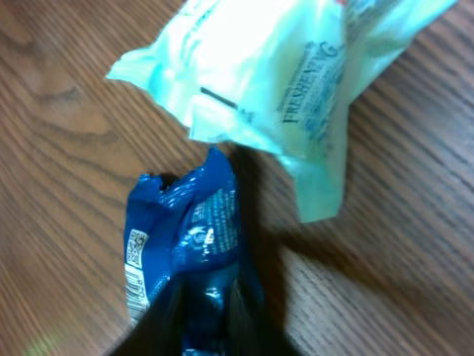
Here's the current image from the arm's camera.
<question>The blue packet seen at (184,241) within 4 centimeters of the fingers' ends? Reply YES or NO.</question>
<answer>YES.</answer>
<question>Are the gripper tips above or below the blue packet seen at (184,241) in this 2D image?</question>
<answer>Below.</answer>
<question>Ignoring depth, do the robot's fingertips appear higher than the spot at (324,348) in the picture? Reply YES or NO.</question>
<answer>YES.</answer>
